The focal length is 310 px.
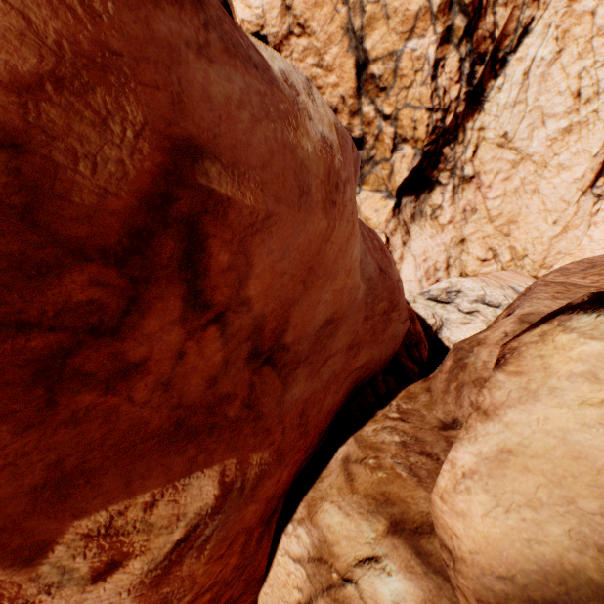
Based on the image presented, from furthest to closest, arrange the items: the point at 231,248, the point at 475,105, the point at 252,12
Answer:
the point at 475,105
the point at 252,12
the point at 231,248

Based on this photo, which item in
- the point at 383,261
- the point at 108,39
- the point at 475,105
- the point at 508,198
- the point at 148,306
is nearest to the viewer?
the point at 108,39

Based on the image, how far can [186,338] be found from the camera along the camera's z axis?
3.01 meters

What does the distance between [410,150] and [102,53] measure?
22185mm

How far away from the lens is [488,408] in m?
3.87

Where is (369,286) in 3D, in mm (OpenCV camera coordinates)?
(1512, -342, 6992)

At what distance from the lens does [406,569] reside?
4.68 m

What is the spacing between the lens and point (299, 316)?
457 centimetres

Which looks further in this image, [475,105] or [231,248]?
[475,105]

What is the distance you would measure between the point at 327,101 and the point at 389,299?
734 inches

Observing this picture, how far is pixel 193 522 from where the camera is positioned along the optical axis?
416cm

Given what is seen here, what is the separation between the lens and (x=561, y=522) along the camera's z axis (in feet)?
9.44

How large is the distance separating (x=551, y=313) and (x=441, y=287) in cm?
1677

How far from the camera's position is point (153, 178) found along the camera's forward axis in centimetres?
205

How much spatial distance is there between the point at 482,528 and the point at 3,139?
4745 mm

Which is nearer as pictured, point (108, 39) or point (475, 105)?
point (108, 39)

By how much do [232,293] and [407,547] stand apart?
479 centimetres

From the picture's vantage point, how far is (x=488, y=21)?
17930 mm

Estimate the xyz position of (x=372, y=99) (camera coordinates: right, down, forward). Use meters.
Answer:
(4.48, -12.86, 19.72)

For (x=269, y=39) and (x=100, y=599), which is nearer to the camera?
(x=100, y=599)

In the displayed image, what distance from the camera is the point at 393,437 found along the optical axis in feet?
21.3

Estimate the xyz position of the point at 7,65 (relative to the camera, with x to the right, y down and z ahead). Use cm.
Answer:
(-137, -110, 143)

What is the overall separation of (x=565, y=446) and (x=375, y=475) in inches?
136
